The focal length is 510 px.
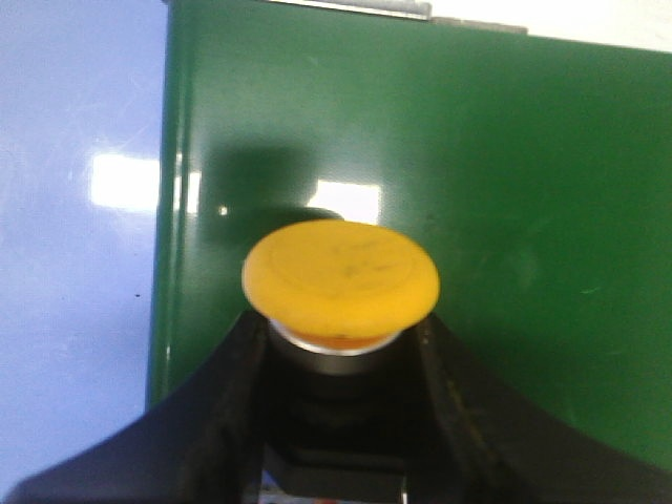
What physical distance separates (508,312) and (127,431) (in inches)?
5.11

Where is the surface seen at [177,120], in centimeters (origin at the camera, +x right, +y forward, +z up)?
(-4.7, 15.4, 3.2)

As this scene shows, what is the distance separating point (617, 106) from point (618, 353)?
8.3cm

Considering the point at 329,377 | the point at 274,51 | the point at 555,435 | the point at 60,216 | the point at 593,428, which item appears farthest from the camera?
the point at 60,216

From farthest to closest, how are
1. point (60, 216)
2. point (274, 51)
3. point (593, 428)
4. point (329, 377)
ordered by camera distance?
point (60, 216) > point (593, 428) > point (274, 51) > point (329, 377)

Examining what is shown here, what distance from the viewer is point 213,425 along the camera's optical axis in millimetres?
75

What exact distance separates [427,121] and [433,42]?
24mm

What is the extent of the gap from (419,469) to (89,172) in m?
0.175

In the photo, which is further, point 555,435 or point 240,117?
point 240,117

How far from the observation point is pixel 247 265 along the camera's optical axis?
0.116 metres

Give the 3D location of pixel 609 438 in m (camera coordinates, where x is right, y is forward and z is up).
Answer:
(0.094, 0.179, -0.072)

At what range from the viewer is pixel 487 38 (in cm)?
16.3

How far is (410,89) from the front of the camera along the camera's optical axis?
0.161m

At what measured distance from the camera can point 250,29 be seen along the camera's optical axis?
15.2 cm

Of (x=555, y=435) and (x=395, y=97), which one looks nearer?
(x=555, y=435)

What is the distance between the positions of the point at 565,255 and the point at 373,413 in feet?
0.315

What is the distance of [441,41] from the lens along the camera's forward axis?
0.161 metres

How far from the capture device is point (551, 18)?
182 mm

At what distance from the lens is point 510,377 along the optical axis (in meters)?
0.172

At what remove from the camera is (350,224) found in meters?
0.128

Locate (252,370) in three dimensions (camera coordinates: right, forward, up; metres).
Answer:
(-0.016, 0.099, -0.027)

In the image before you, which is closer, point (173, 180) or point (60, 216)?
point (173, 180)

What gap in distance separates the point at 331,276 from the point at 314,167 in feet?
0.189
